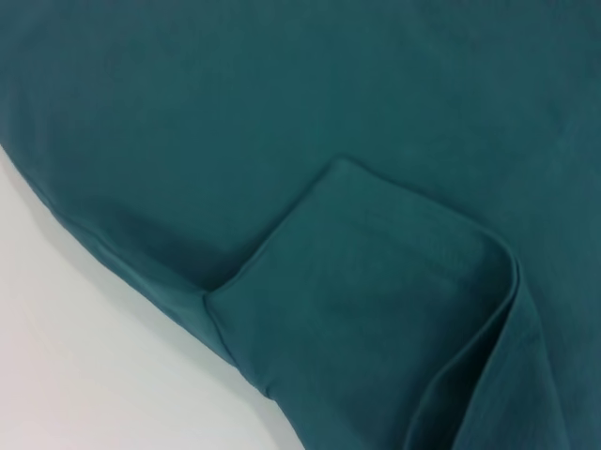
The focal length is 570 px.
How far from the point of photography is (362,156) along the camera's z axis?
0.236 m

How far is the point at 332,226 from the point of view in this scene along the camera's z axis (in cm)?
23.0

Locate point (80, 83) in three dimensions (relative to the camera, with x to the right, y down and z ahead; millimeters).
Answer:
(-103, -70, 277)

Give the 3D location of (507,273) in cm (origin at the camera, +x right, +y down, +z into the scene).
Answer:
(7.8, 1.6, 21.0)

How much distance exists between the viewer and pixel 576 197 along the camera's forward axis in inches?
8.45

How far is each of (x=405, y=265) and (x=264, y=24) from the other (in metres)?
0.129

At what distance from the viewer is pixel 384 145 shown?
235 mm

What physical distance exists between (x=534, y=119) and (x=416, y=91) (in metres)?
0.047

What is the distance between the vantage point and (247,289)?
0.751 feet

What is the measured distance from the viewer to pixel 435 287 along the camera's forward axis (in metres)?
0.216

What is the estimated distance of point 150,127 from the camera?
10.30 inches

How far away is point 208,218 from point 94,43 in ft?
0.366

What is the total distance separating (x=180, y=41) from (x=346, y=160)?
4.01 inches

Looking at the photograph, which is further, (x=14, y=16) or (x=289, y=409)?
(x=14, y=16)

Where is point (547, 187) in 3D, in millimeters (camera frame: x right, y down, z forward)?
(95, -16, 217)

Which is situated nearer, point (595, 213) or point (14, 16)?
point (595, 213)

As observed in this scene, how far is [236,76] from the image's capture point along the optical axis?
0.849 ft

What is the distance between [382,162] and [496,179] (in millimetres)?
44

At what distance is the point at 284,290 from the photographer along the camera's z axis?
8.93 inches
